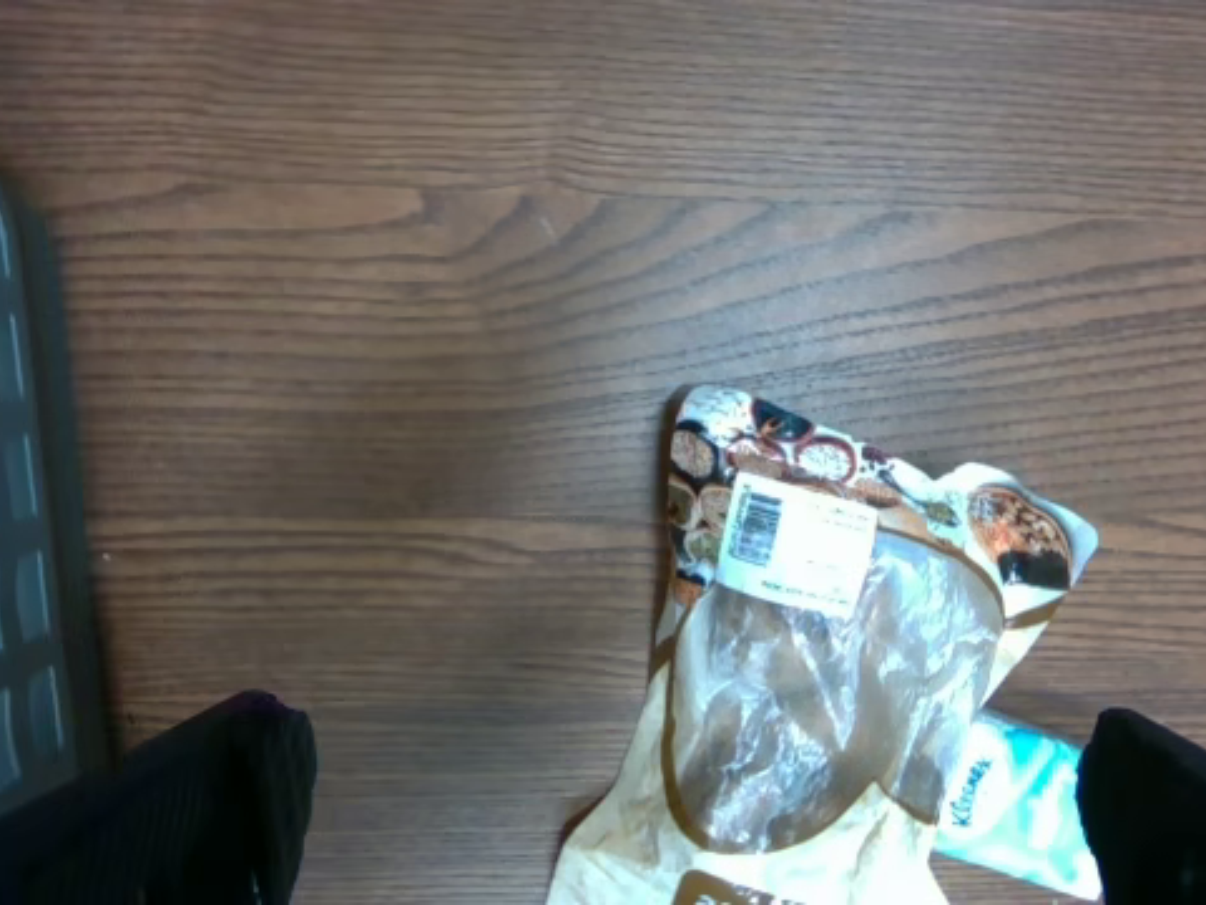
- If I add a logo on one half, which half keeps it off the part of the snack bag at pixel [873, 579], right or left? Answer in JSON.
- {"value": "left"}
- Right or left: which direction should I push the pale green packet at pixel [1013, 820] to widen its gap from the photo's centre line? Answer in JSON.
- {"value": "right"}
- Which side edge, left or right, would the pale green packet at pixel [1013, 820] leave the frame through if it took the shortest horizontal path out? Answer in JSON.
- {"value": "right"}
